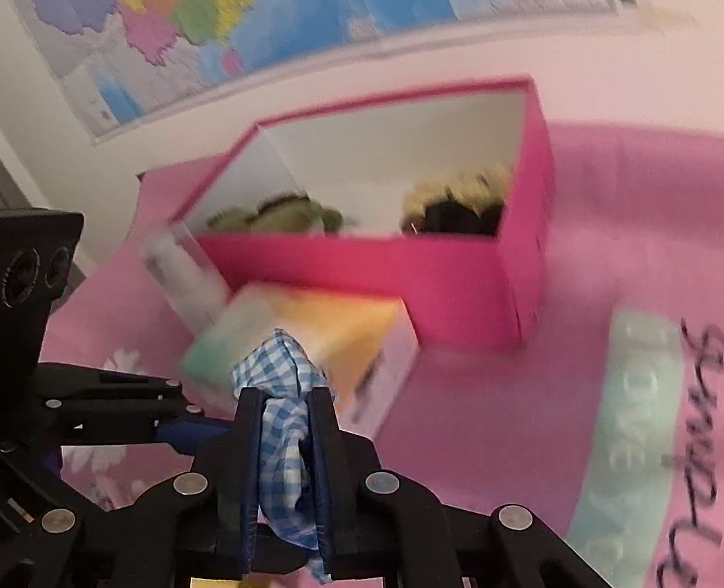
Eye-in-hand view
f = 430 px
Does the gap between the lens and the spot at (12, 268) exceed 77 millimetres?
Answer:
Yes.
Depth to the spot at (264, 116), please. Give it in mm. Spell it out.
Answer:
Four hundred eighty-one millimetres.
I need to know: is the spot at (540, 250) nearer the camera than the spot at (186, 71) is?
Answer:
Yes.
